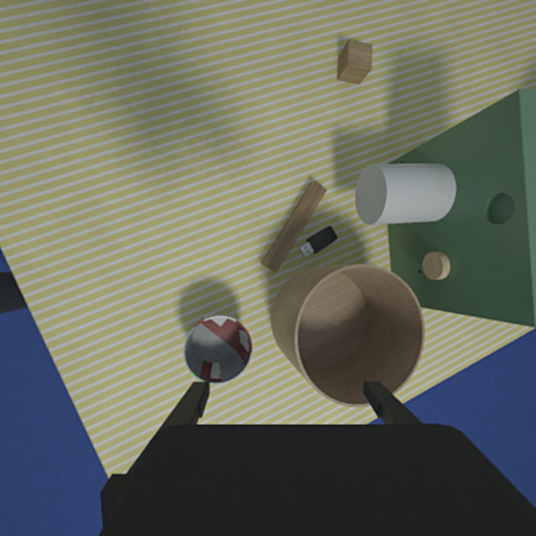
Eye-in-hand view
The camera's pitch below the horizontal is 78°.
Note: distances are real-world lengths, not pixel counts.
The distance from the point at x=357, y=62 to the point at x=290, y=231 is 18.7 cm.
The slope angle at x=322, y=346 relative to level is 0°.
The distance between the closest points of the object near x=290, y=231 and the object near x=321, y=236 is 0.9 cm.
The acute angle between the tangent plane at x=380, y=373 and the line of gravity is 0°.
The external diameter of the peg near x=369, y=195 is 5.1 cm.
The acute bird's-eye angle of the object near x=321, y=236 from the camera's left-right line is 32°.
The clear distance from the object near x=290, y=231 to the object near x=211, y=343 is 6.2 cm.
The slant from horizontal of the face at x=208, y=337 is 0°.
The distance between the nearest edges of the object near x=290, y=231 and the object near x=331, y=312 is 1.6 cm.
